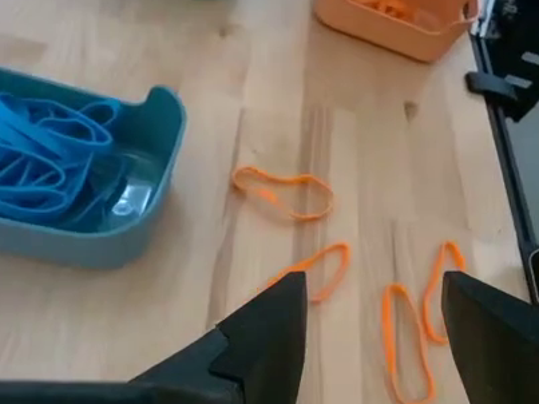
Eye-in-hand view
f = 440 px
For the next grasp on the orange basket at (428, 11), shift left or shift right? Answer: Right.
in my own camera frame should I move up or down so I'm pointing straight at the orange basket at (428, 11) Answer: Up.
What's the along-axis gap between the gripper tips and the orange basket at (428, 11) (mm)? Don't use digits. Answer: Four hundred twenty-four millimetres.
